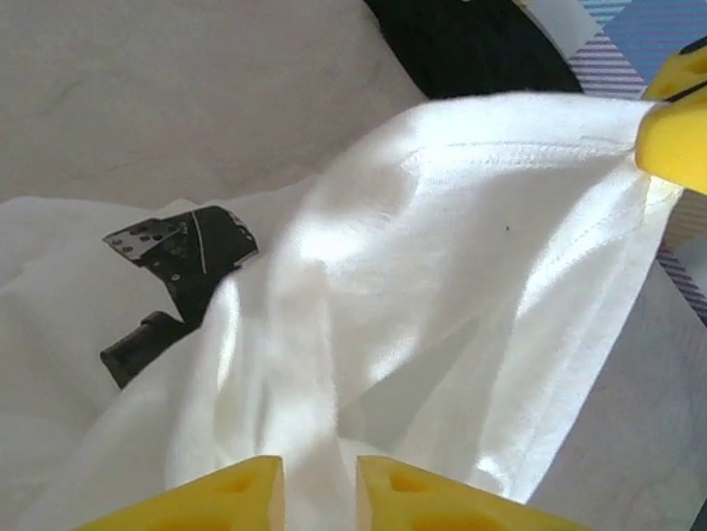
The depth at point x=585, y=179 is 155 millimetres.
From the viewpoint of this photo, point x=505, y=138 is 151 millimetres away.
The distance of point x=585, y=179 from point x=668, y=17 is about 601 millimetres.
Looking at point x=633, y=474 and point x=272, y=188, the one further back is point x=633, y=474.
The depth at point x=679, y=392 is 511 millimetres.
How much farther point x=668, y=17 is than point x=49, y=236 from the camera: 378 millimetres.
